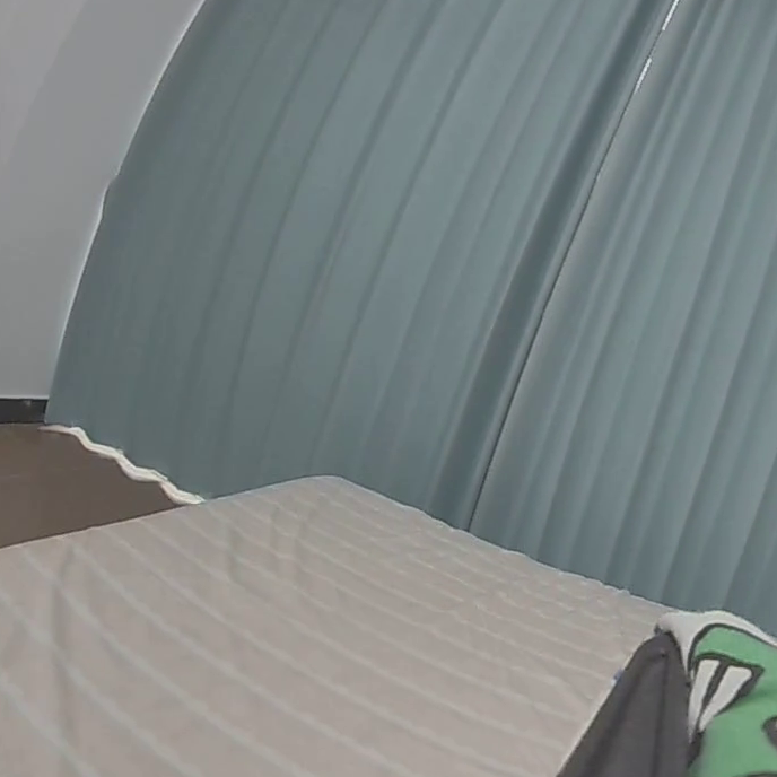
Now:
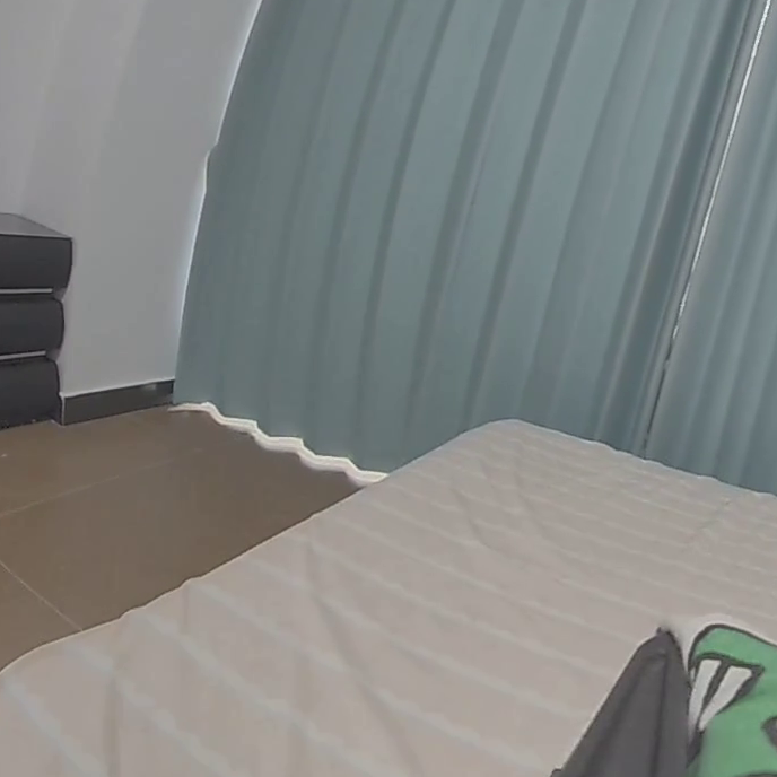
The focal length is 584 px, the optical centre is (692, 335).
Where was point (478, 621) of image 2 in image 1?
[188, 638]
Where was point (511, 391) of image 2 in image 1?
[350, 449]
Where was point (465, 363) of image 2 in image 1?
[311, 416]
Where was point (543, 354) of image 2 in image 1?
[384, 415]
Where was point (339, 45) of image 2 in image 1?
[240, 96]
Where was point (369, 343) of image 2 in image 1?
[227, 387]
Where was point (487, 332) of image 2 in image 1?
[334, 388]
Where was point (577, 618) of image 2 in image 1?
[286, 655]
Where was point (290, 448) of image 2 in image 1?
[154, 481]
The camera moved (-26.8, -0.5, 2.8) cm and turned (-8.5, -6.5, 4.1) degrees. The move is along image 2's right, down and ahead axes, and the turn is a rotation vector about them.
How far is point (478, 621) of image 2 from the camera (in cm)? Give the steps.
In image 1: (188, 638)
Lens distortion: too large to triangulate
Estimated depth ≈ 58.8 cm
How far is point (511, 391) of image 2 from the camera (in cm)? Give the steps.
In image 1: (350, 449)
Lens distortion: too large to triangulate
Estimated depth ≈ 163.5 cm
